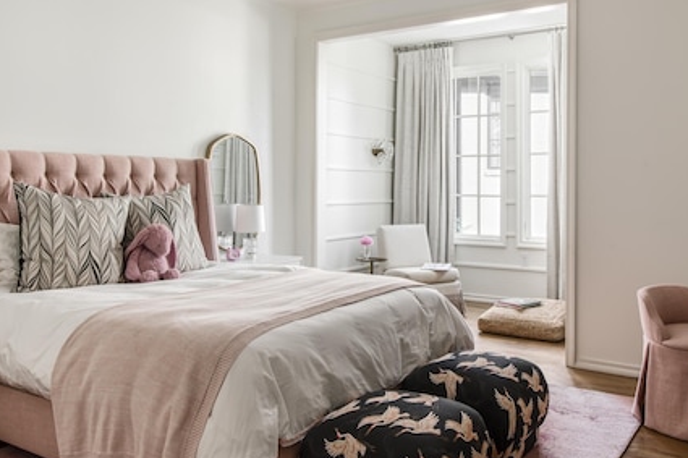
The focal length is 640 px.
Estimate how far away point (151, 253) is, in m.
3.52
